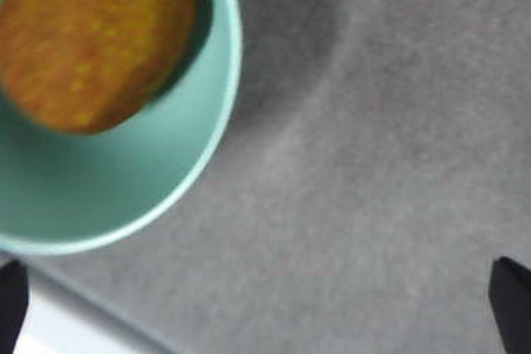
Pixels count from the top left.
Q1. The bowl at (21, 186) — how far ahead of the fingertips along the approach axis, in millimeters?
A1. 81

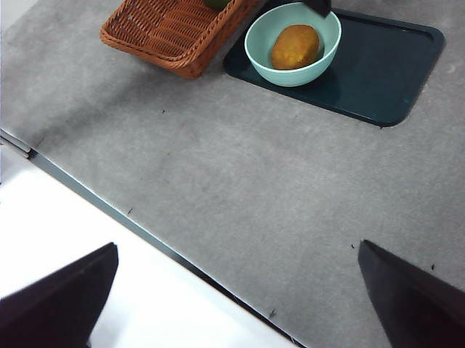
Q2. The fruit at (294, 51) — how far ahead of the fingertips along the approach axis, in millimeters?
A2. 340

